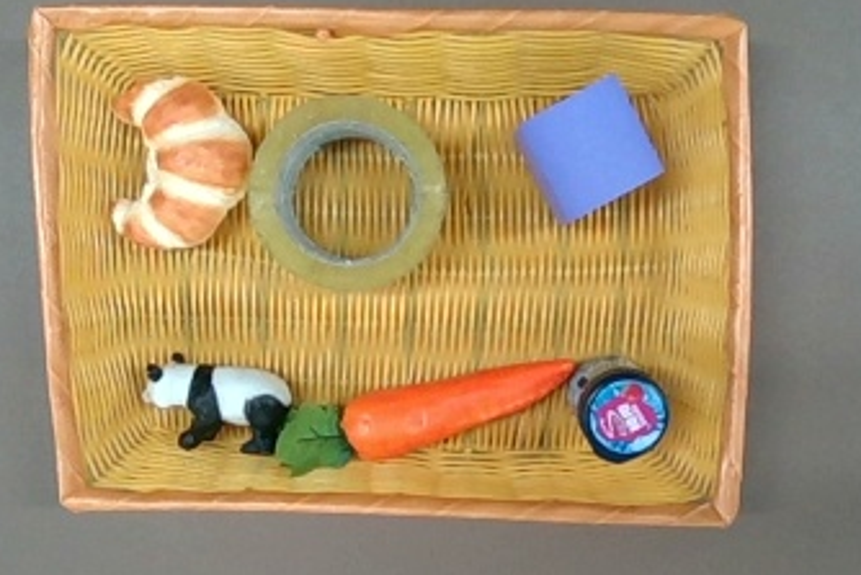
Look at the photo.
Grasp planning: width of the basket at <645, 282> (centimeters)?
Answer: 27.8 cm
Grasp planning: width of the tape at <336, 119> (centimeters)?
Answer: 11.0 cm
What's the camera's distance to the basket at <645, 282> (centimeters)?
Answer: 61.0 cm
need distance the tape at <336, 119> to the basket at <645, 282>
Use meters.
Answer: 0.209 m
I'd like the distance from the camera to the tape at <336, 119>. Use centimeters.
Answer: 55.8 cm
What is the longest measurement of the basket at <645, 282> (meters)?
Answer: 0.395 m
